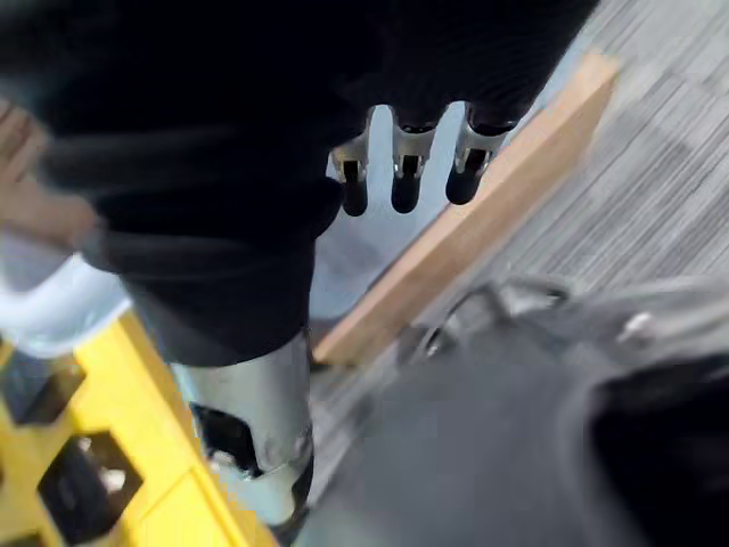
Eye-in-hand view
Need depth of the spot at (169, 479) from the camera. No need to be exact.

It's 45 centimetres away.

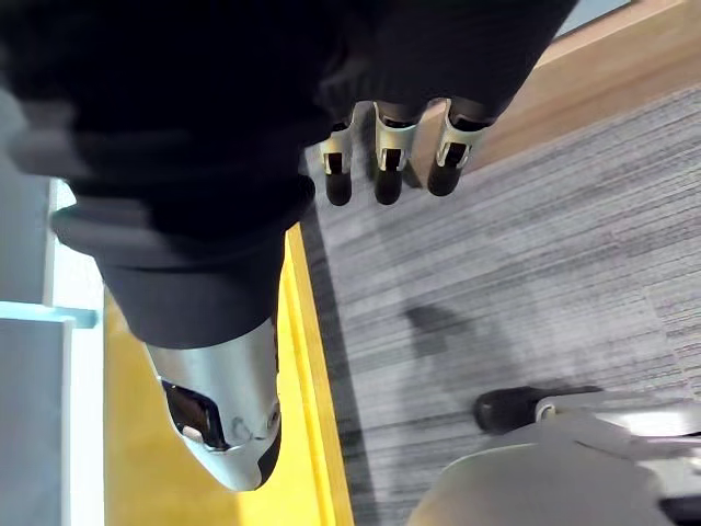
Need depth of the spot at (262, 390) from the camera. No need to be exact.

It's 8 centimetres away.

